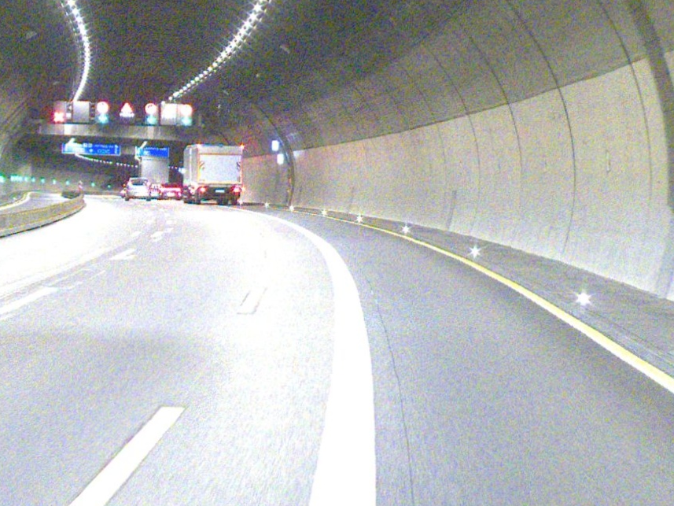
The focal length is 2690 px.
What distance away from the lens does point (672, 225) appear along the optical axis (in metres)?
36.1

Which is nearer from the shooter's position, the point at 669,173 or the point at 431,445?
the point at 431,445

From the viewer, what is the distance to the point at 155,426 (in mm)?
16017

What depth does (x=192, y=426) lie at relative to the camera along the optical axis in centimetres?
1596

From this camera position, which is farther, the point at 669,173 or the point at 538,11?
the point at 538,11

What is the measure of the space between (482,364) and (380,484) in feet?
25.2

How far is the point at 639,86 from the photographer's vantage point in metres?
38.7

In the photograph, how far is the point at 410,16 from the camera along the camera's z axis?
70.4 m

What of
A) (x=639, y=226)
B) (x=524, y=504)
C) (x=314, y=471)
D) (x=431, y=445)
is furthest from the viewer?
(x=639, y=226)

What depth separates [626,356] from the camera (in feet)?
70.9

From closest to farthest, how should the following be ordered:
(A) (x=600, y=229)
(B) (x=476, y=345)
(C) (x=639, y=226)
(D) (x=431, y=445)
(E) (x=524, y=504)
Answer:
(E) (x=524, y=504) < (D) (x=431, y=445) < (B) (x=476, y=345) < (C) (x=639, y=226) < (A) (x=600, y=229)

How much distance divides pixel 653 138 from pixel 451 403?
21009mm

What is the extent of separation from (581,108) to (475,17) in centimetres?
1016

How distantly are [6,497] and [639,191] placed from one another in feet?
92.7

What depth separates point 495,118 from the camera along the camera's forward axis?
66.5m

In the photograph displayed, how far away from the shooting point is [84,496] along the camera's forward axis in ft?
41.3

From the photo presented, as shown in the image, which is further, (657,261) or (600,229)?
(600,229)

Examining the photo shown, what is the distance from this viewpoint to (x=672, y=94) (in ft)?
116

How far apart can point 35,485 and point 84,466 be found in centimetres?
80

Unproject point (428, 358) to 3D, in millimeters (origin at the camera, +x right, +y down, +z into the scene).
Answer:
(730, 833, 21491)

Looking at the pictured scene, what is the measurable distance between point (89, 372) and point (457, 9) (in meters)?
40.2

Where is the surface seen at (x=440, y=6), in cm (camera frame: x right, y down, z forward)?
(240, -564, 6208)

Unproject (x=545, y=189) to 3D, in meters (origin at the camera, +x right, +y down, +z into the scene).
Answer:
(4.35, -1.33, 56.23)
